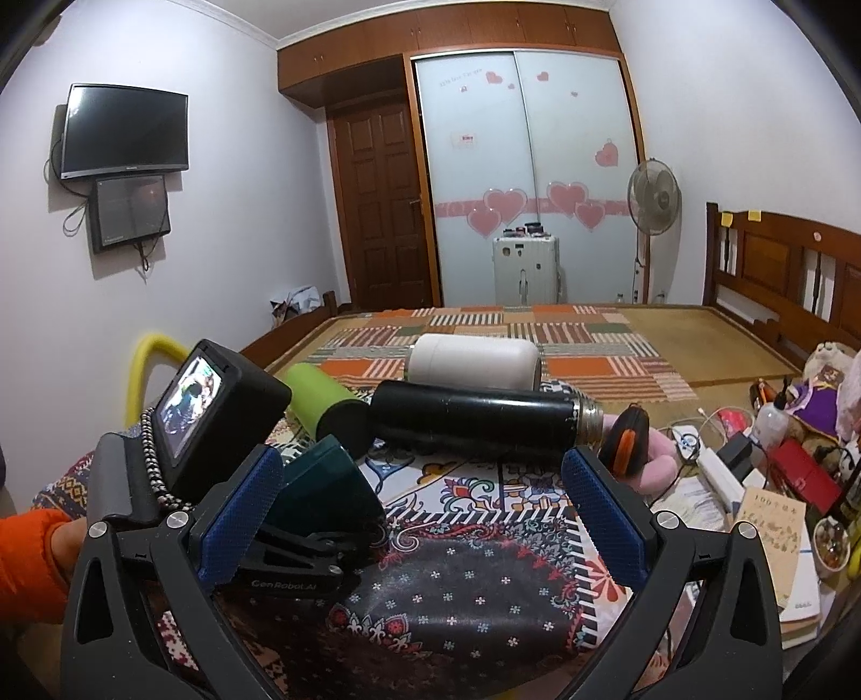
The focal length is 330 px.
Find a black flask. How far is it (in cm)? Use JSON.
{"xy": [479, 420], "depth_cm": 26.3}
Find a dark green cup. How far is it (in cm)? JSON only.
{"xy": [323, 485], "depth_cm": 19.0}
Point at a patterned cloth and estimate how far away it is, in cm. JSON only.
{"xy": [463, 598], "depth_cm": 16.2}
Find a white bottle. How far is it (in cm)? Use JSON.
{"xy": [474, 361], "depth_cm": 32.3}
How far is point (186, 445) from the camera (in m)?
0.103
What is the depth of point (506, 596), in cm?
15.8
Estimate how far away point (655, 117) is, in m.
1.230
